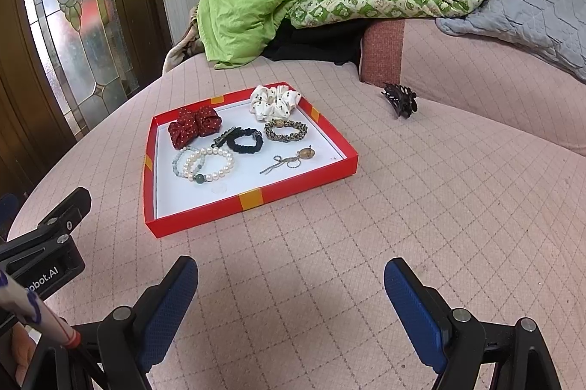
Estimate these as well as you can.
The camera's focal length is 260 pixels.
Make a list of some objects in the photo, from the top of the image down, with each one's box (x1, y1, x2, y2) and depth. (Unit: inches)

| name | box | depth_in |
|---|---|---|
| black hair claw clip | [383, 83, 418, 118] | 16.9 |
| white scrunchie | [250, 85, 302, 121] | 16.7 |
| red shallow box | [143, 88, 358, 238] | 12.2 |
| dark red scrunchie | [169, 106, 222, 150] | 14.8 |
| black hair tie | [226, 128, 263, 154] | 14.8 |
| metal hairpin | [260, 145, 315, 174] | 13.9 |
| pearl bracelet | [181, 147, 234, 184] | 13.3 |

